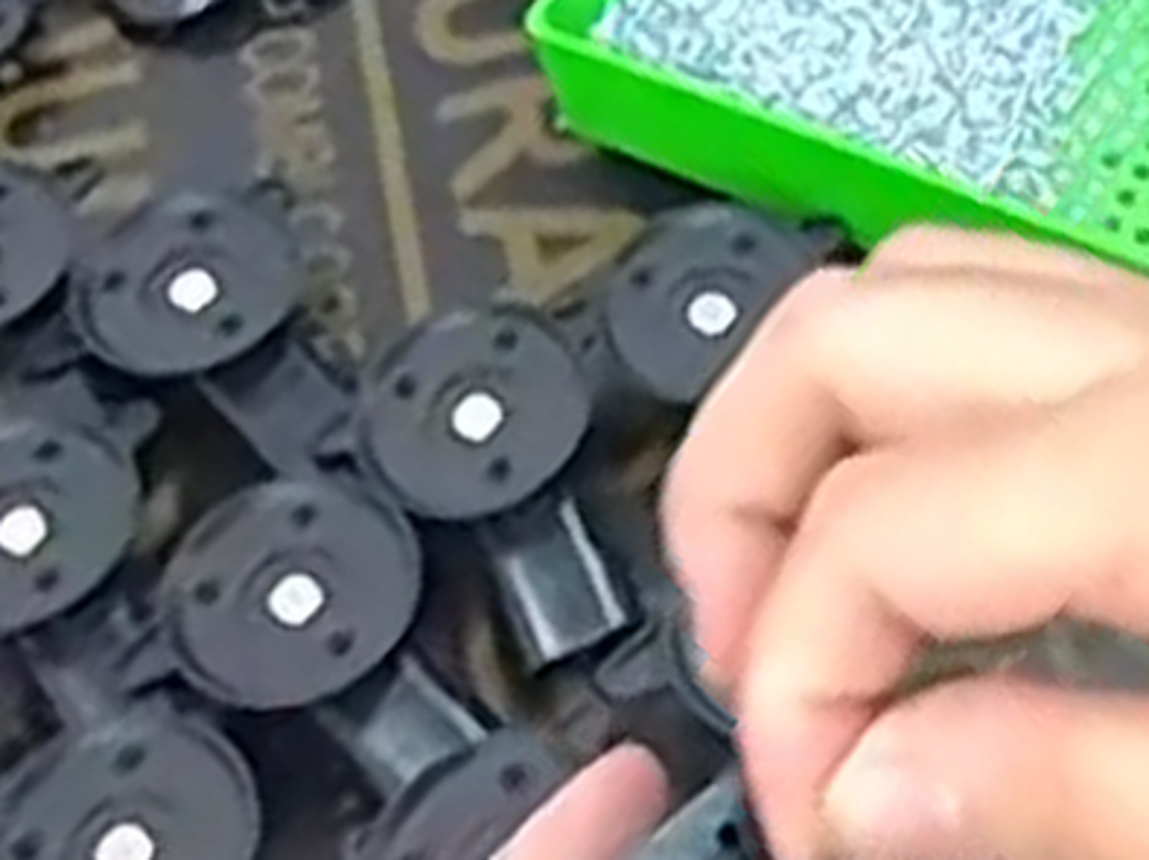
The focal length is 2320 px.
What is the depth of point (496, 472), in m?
0.405
